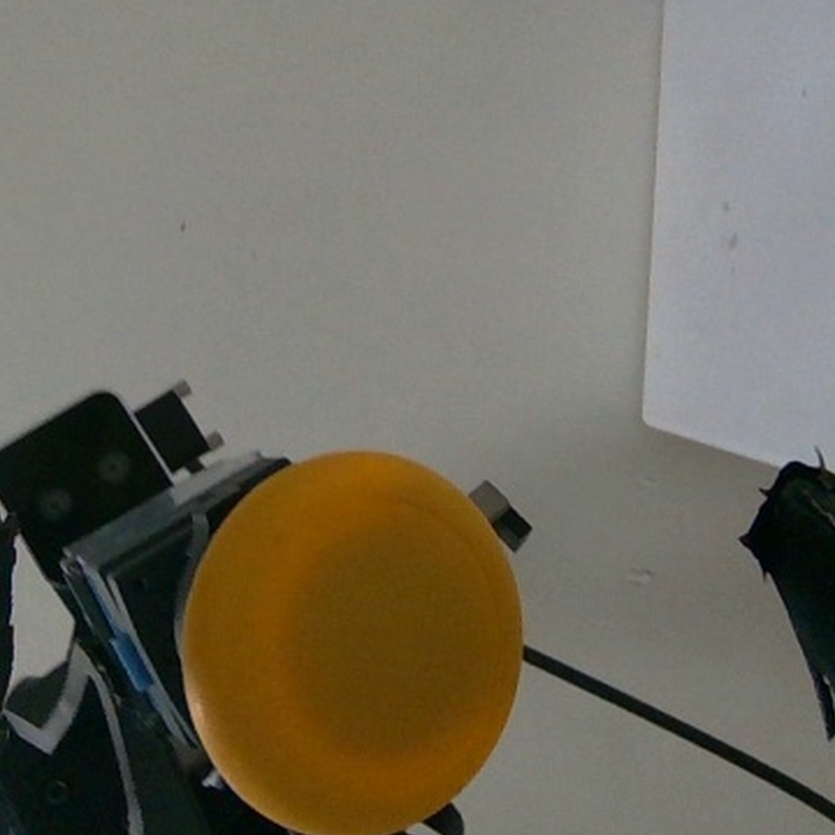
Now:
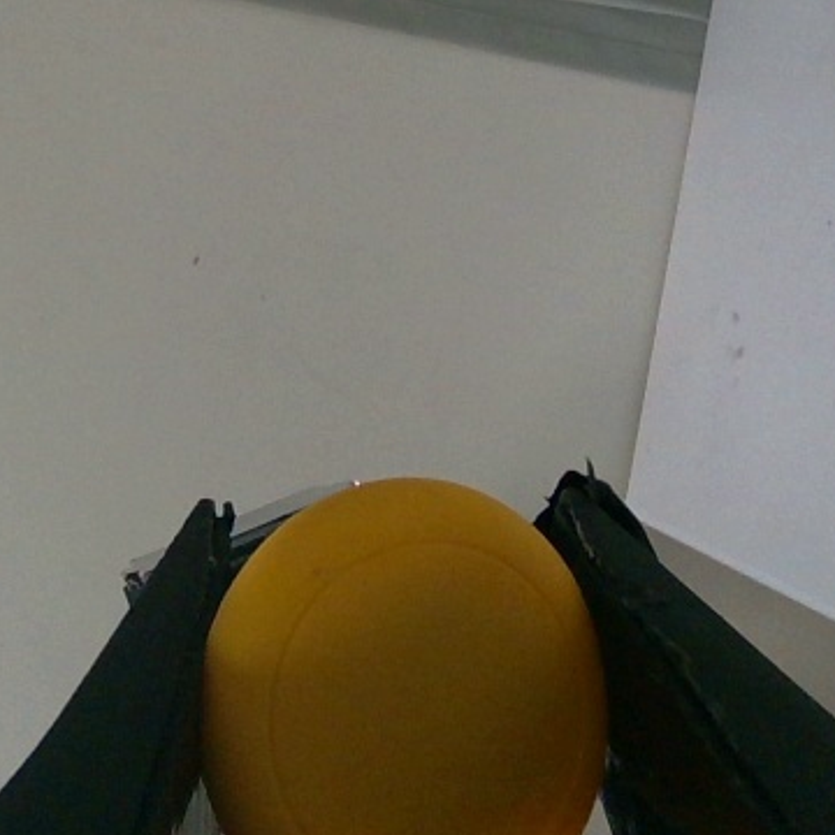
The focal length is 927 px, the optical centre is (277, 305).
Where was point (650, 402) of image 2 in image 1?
[655, 308]
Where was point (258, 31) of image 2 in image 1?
out of view
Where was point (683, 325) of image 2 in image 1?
[677, 225]
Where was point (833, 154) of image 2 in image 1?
[801, 23]
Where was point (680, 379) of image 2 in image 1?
[681, 279]
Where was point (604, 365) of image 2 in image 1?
[604, 277]
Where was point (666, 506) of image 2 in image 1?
[681, 408]
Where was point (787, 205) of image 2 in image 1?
[763, 84]
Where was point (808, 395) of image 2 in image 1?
[803, 270]
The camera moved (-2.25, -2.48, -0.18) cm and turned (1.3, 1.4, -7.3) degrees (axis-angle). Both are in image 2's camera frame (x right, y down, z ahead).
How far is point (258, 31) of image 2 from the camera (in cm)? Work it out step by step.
Same point in image 1: out of view, so can't triangulate
Estimated depth: about 84.8 cm
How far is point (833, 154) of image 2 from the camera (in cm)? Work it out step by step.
Same point in image 1: (801, 23)
Lens distortion: small
Corrected for the turn = (801, 23) rotated by (-1.3, -1.4, 7.3) degrees = (798, 115)
Parallax in y = 115 - 154 = -39 px
Pixels from centre = 115 - 305 = -190 px
Depth = (focal length * move down - pixels from centre * move ahead) / parallax = (927 * (-2.48) - (-190) * (-0.18)) / (-39) = (-2298.96 - 34.2) / (-39) = -2333.16 / (-39) = 59.8 cm
